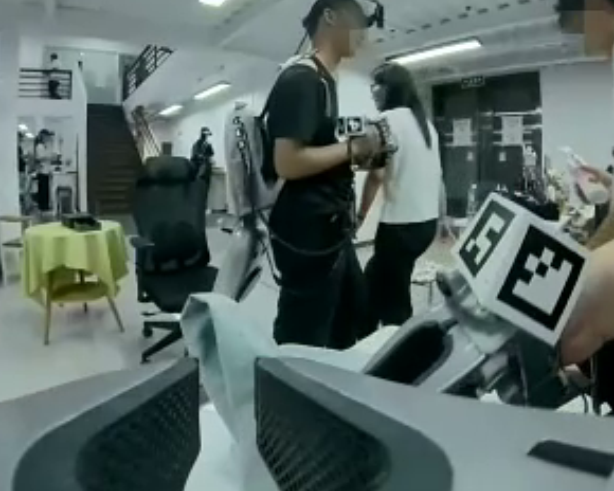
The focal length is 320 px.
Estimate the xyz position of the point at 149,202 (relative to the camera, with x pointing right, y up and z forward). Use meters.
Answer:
(-0.918, 0.243, 1.698)

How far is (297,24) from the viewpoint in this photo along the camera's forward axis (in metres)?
3.234

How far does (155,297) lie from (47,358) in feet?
2.682

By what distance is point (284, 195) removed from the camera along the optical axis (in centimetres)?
108.1

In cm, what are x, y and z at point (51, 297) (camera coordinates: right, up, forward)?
(-157.5, -38.4, 161.1)

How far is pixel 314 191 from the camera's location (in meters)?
1.057

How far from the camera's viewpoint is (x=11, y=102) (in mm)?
2083

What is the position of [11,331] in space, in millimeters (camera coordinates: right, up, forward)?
(-1917, -661, 1558)

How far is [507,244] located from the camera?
0.198m

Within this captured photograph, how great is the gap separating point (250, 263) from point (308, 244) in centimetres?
25.6

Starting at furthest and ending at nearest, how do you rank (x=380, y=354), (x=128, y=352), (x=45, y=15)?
(x=45, y=15) > (x=128, y=352) > (x=380, y=354)

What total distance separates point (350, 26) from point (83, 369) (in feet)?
6.765

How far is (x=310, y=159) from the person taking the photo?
977 mm

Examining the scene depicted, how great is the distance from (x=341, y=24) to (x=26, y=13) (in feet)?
11.223

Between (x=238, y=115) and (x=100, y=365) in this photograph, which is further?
(x=100, y=365)

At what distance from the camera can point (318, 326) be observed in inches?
47.47

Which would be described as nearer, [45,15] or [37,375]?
[37,375]

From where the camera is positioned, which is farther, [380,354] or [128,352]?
[128,352]

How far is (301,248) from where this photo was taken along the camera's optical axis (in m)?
1.098

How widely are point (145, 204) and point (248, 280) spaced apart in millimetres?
905

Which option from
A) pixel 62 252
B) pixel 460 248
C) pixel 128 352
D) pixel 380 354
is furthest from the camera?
pixel 128 352

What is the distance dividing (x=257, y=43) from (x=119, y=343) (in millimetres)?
3844

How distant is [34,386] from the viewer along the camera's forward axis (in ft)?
3.963
